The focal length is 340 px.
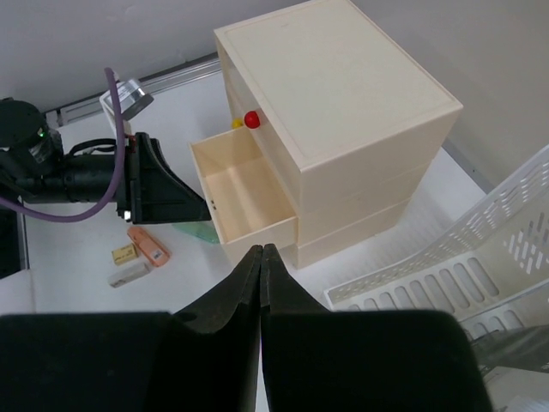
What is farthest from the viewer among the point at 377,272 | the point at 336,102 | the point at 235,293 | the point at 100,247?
the point at 100,247

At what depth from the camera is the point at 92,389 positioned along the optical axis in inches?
1.16

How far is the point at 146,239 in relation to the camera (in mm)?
511

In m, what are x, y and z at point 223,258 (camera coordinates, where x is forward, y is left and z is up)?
(0.504, 0.078, -0.075)

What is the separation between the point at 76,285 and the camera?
491 millimetres

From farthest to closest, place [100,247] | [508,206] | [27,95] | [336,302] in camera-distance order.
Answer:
[27,95]
[100,247]
[336,302]
[508,206]

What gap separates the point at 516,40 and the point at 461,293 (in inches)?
13.18

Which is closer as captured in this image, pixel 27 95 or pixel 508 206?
pixel 508 206

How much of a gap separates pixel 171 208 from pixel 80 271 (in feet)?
0.784

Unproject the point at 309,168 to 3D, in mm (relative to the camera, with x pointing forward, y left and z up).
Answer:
(286, -28, 33)

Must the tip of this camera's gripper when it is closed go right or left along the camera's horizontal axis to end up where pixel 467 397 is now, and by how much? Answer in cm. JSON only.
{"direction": "right", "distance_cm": 2.2}

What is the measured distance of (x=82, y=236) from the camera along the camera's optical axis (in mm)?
531

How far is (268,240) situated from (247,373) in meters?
0.315

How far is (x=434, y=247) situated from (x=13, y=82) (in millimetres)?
830

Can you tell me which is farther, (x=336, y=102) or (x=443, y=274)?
(x=443, y=274)

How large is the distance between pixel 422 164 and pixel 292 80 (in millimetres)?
168

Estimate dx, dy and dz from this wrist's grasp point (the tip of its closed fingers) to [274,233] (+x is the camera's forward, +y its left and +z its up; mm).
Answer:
(220, -4, -7)

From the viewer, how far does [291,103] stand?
32.4 cm

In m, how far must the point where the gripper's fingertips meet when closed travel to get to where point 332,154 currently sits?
0.165

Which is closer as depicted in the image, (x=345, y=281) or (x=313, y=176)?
(x=313, y=176)

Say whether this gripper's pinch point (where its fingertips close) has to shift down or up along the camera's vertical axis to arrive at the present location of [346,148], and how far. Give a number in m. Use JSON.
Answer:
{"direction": "up", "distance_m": 0.070}

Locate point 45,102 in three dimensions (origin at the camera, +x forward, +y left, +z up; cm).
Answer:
(73.9, 50.9, 23.3)

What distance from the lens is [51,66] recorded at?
688 mm

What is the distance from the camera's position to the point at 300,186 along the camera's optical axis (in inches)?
11.99

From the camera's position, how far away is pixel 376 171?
1.110 feet

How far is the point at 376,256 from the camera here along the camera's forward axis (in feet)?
1.626

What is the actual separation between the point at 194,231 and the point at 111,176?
18.9 cm
